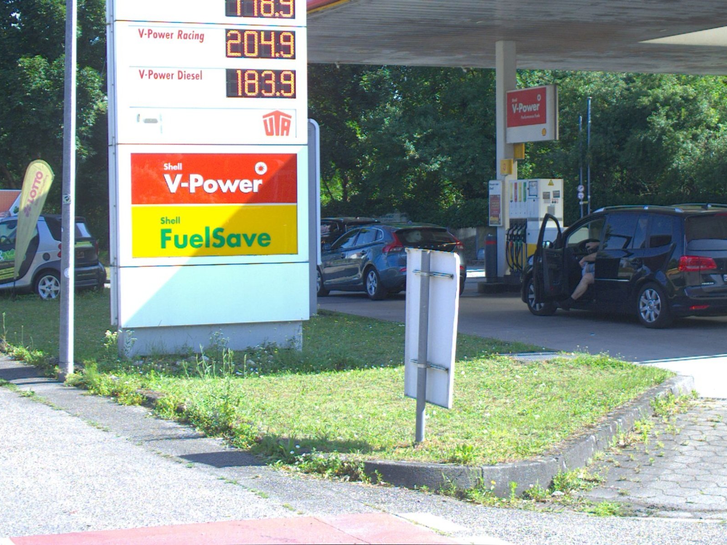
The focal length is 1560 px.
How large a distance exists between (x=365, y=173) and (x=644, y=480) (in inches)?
1792

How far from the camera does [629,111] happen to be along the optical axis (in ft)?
147

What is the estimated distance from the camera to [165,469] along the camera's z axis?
10082mm

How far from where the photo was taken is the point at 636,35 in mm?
28863

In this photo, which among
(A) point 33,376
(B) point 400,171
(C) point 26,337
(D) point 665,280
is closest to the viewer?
(A) point 33,376

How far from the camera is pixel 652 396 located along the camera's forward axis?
1316 cm

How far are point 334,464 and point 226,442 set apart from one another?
1.54 metres

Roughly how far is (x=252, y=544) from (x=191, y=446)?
3341mm

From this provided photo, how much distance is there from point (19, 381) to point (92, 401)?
2105 millimetres

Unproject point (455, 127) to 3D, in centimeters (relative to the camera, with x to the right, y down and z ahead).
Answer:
(278, -433, 4693)

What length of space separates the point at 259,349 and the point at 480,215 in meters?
31.7

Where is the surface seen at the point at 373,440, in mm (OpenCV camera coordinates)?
(69, 1152, 10760)

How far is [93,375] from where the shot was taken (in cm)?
1486

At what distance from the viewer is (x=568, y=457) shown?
1034 centimetres

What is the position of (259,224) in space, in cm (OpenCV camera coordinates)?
(-107, -49, 1594)

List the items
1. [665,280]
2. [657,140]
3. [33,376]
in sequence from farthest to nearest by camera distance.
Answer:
[657,140], [665,280], [33,376]

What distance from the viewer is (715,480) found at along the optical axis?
408 inches

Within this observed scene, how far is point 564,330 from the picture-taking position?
20.7 metres

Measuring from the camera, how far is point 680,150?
140ft

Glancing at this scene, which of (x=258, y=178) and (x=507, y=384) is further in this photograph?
(x=258, y=178)

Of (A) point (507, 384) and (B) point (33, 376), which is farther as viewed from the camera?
(B) point (33, 376)

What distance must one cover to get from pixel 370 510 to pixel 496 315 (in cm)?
1450

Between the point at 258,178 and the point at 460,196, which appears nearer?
the point at 258,178
